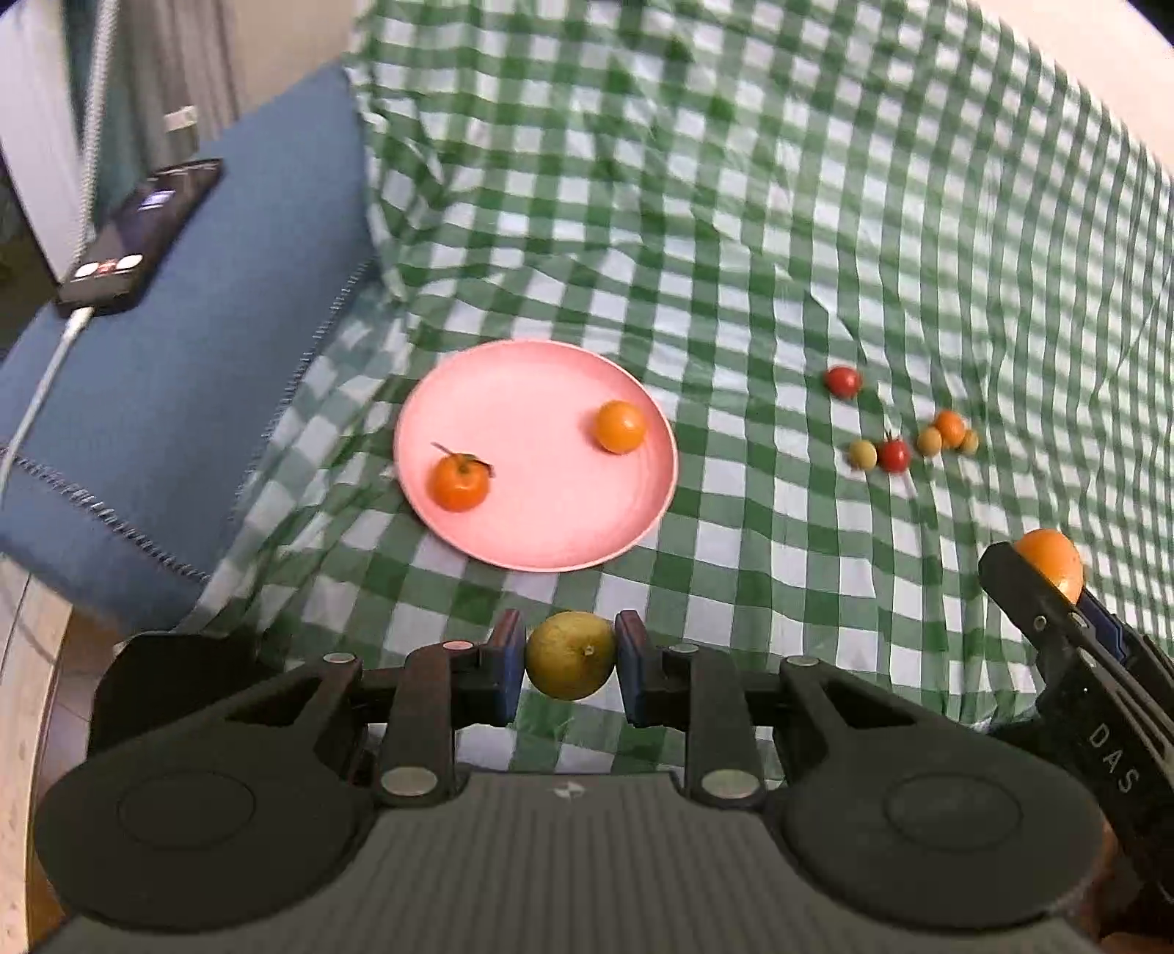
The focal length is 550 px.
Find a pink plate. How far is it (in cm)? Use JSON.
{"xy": [564, 505], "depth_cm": 37.8}
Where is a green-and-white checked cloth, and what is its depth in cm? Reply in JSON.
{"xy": [723, 197], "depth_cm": 54.0}
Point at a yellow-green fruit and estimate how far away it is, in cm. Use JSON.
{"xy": [572, 647], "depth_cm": 12.2}
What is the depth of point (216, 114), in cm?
61.6
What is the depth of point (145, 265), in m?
0.226
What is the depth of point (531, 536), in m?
0.363
